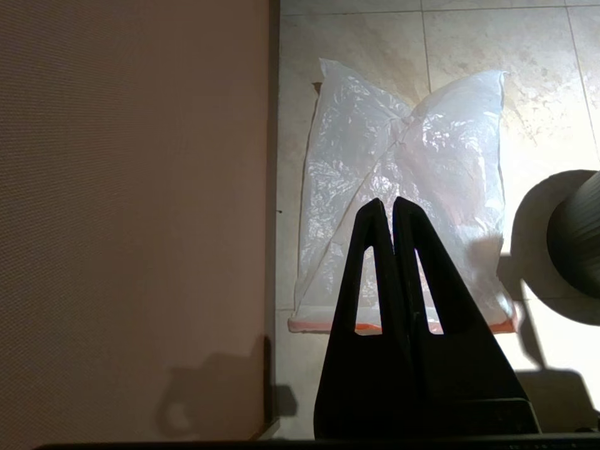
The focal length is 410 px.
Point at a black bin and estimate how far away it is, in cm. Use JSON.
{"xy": [590, 255], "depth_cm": 60.0}
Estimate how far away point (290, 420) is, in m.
0.659
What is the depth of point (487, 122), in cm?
63.9
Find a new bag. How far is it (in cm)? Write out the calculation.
Location: (402, 163)
Endpoints: (302, 196), (503, 196)
Span in the image = 503 - 302 = 201 px
True span ≈ 34.3 cm
Depth = focal length · true span / span in the image = 410 · 34.3 / 201 = 70.0 cm
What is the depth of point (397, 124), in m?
0.742
